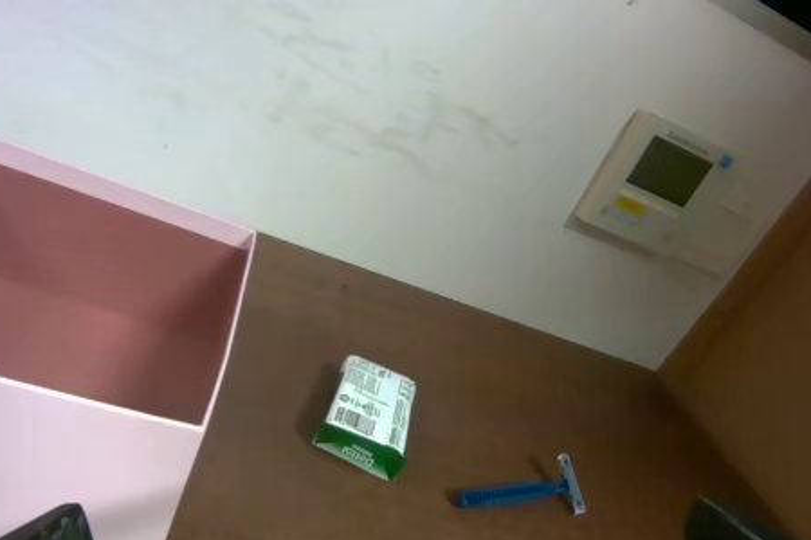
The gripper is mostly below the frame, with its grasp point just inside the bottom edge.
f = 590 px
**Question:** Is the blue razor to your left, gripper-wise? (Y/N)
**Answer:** N

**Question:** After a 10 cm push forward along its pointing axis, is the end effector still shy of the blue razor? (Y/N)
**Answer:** Y

